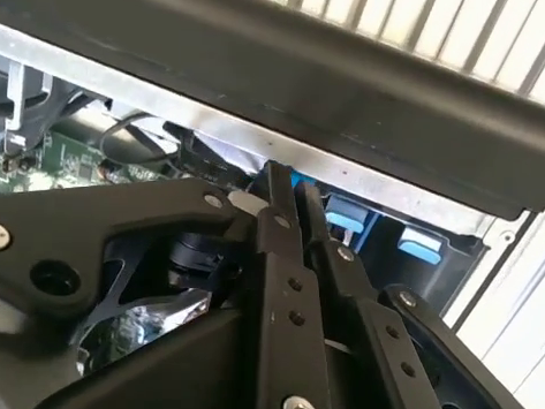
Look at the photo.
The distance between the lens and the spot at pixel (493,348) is 14.3 inches.
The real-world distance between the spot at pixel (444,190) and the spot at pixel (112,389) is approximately 5.1 inches.
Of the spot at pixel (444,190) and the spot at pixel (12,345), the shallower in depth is the spot at pixel (12,345).
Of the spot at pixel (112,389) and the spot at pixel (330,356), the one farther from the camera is the spot at pixel (330,356).
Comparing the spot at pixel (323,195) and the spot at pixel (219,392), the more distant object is the spot at pixel (323,195).
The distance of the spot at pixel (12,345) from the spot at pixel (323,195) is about 5.2 inches.
